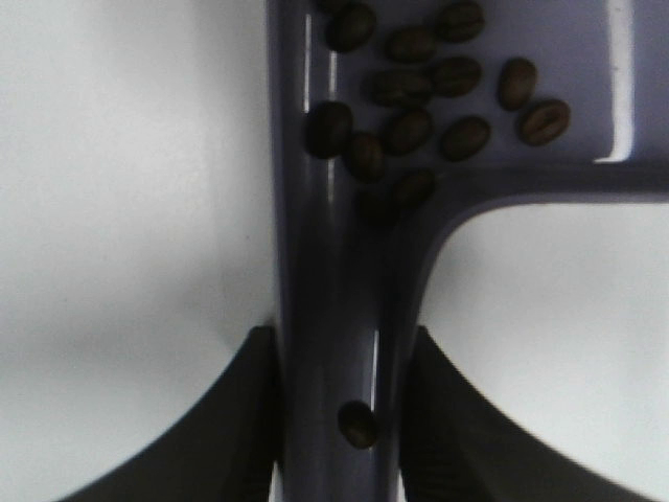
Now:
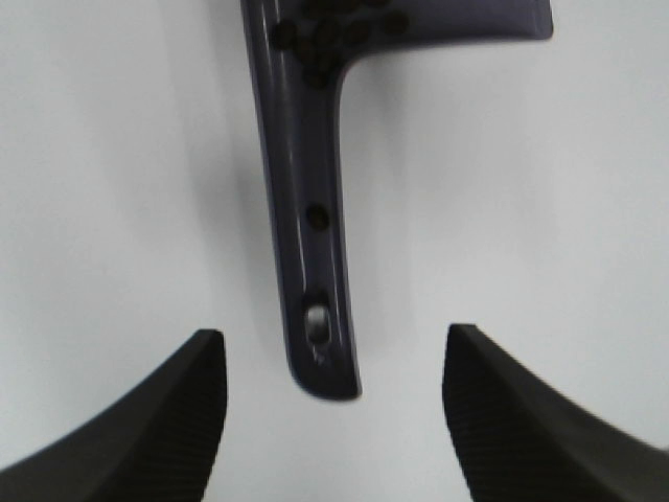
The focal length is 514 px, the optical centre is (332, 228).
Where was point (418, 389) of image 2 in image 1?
out of view
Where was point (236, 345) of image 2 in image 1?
out of view
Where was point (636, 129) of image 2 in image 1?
out of view
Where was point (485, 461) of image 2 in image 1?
on the gripper
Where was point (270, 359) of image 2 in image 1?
out of view
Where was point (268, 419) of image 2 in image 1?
out of view
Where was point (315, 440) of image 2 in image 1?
out of view
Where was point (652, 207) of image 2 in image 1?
out of view
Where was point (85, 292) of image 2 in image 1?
out of view
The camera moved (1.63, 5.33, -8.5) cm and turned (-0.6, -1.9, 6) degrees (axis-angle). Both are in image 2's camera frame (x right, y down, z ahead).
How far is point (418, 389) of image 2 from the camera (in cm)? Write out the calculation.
Same point in image 1: out of view, so can't triangulate
Depth ≈ 25.3 cm
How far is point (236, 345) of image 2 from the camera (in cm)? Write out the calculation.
Same point in image 1: out of view, so can't triangulate
Depth ≈ 23.3 cm
